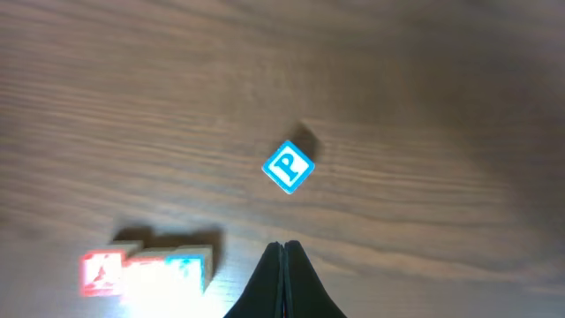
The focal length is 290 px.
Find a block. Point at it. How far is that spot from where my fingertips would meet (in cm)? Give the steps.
Where the fingertips would meet: pixel (279, 263), depth ≈ 9.5 cm
Block: pixel (289, 166), depth ≈ 21.7 cm
Forward = object depth - fingertip depth = 21.7 - 9.5 = 12.2 cm
Right of the fingertips ≈ 0.7 cm
Down from the fingertips ≈ -2.8 cm
Straight-line distance = sqrt(forward^2 + right^2 + down^2) = sqrt(12.2^2 + 0.7^2 + (-2.8)^2) = 12.5 cm
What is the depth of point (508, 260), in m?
0.24
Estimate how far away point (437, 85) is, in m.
0.25
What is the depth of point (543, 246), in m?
0.24
